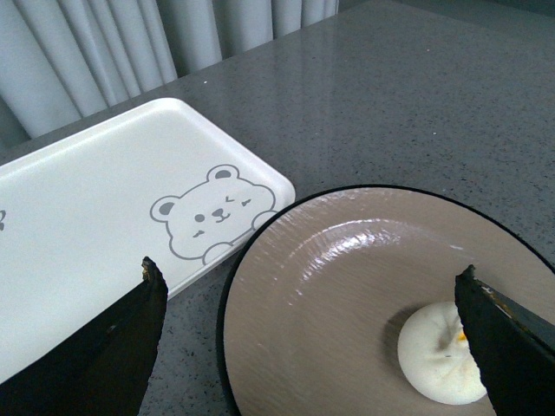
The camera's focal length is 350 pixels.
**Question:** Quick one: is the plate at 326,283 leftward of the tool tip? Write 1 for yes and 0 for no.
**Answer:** 0

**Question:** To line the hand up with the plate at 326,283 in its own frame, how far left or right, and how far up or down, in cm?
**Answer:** 2.8 centimeters right, then 10.4 centimeters down

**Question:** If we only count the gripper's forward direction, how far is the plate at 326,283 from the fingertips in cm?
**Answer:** 11.8 centimeters

